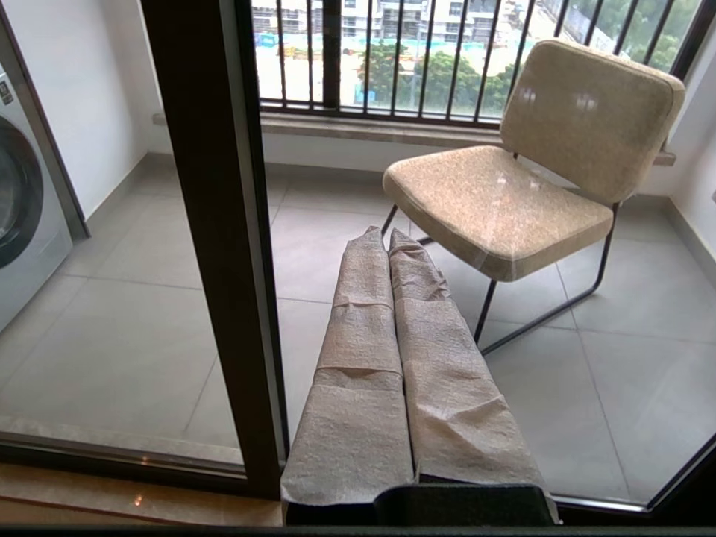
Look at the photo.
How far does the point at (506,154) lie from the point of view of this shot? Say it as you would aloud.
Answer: One hundred seventy centimetres.
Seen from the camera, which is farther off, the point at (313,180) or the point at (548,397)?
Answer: The point at (313,180).
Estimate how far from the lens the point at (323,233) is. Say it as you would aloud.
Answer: One hundred eighty-eight centimetres.
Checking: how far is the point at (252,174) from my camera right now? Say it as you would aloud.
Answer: Sixty-two centimetres.
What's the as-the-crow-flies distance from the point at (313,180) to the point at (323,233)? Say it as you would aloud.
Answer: Thirty-seven centimetres.
